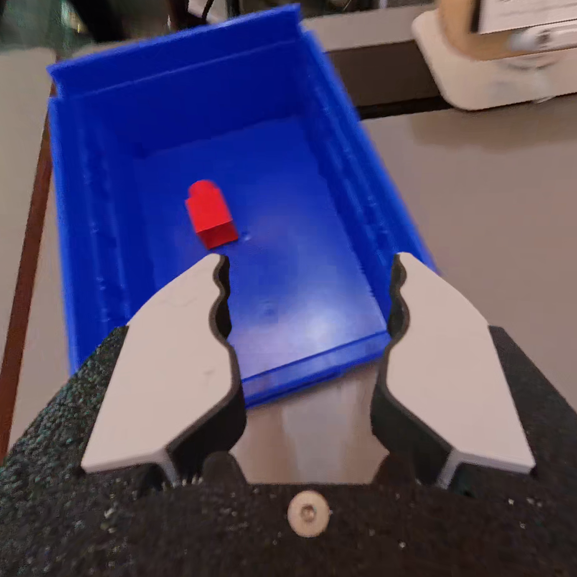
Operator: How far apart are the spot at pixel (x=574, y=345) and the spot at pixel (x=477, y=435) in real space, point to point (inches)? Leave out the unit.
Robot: 11.3
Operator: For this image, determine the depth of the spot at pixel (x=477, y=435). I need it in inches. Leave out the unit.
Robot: 2.4
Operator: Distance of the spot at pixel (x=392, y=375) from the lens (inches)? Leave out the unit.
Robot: 2.9
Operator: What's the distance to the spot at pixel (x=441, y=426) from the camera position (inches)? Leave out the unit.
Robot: 2.5
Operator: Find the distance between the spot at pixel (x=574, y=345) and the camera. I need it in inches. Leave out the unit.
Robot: 10.4
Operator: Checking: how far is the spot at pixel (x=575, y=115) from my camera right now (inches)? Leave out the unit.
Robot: 13.4
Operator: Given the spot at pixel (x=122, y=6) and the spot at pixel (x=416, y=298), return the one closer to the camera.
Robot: spot at pixel (x=416, y=298)
